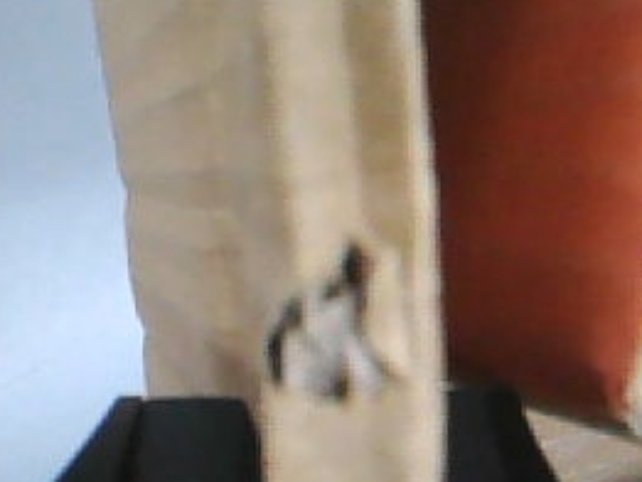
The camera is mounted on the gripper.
Q: How long would a straight line from the spot at (601,156) to the spot at (532,6) be? Measure in cm. Roughly is fine. Answer in JSON.
A: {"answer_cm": 3}
Q: Does the spot at (404,320) appear closer to the camera than the spot at (532,6) in this picture? Answer in JSON.
A: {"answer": true}
Q: Estimate the distance between the camera and the spot at (306,79). Measure in cm. Roughly is fine. Answer in JSON.
A: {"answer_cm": 9}
Q: Estimate the distance between the camera and the spot at (399,148). Measure in cm. Roughly is fine. Answer in JSON.
A: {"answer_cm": 9}
Q: How far away does the spot at (527,254) sit from the point where this was shot? Measure in cm. Roughly is fine. Answer in JSON.
A: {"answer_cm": 15}
Q: Estimate the camera's range to the spot at (601,156). Measure in cm. Roughly is fine. Answer in JSON.
A: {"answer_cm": 14}
Q: Please tell me the depth of the spot at (205,220) as seen from the camera. Measure in cm. Roughly is fine. Answer in JSON.
A: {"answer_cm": 13}
